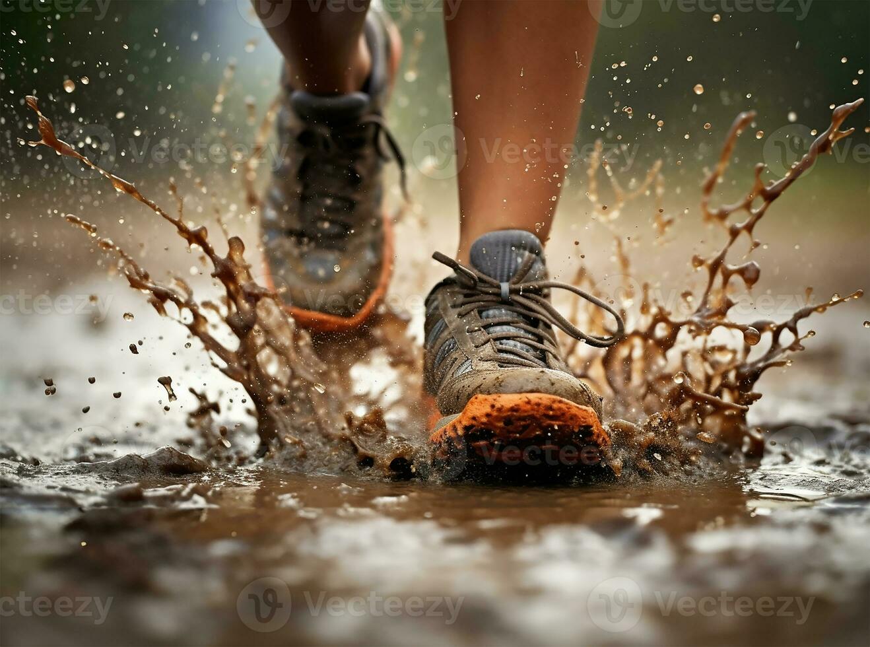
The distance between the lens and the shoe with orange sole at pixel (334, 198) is 100.1 cm.
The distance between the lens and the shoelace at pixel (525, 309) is 75.6 cm.
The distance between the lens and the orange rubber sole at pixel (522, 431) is 63.4 cm.
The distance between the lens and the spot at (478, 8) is 78.5 cm.
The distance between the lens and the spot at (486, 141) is 78.6 cm.
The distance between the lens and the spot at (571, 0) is 76.4 cm.
